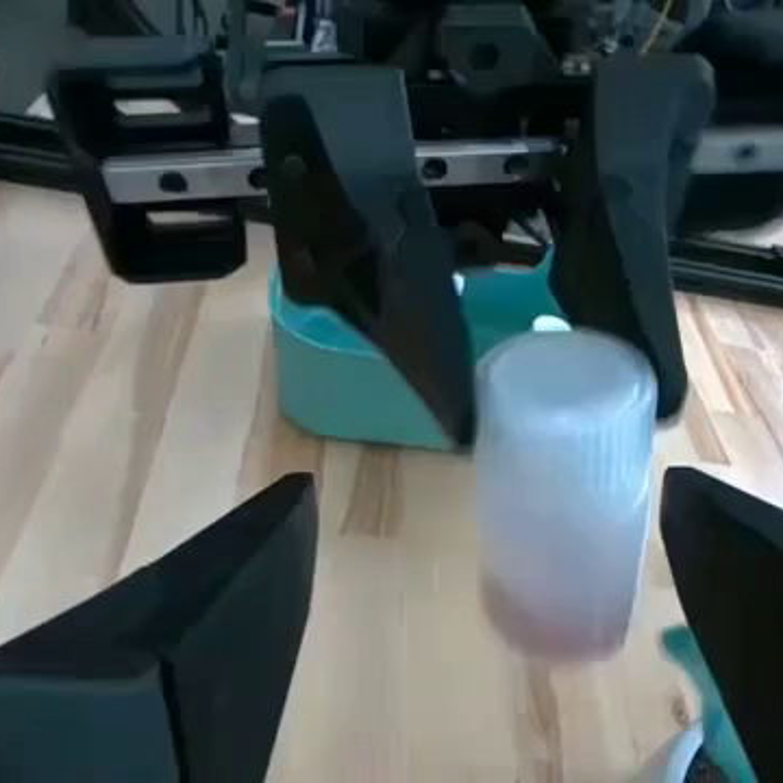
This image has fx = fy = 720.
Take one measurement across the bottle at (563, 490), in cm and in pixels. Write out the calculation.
Physical span ~ 6.0 cm
Opposite edges: (558, 657), (568, 327)
Span in pixels = sqrt((568 - 558)**2 + (657 - 327)**2) = 330 px
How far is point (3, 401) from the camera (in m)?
0.371
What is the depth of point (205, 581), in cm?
7.3
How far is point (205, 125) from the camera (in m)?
0.163
